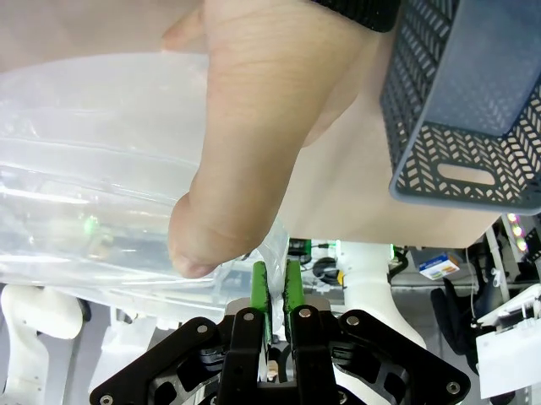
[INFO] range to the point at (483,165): 306 millimetres
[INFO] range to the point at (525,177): 291 millimetres
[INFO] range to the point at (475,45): 240 millimetres
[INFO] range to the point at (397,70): 266 millimetres
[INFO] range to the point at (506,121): 309 millimetres
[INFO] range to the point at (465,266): 2303 millimetres
